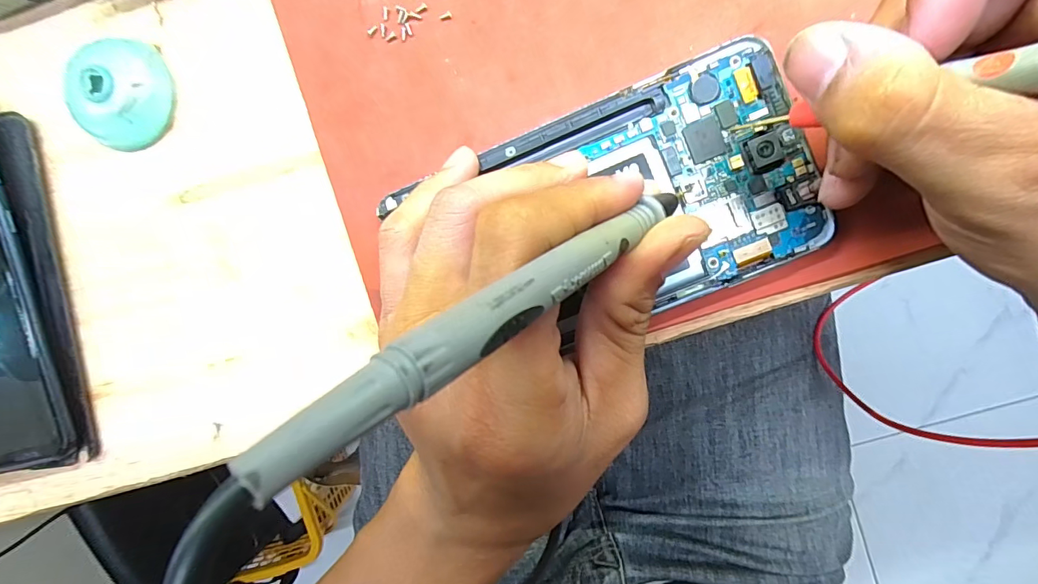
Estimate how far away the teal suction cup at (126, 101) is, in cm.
17.6
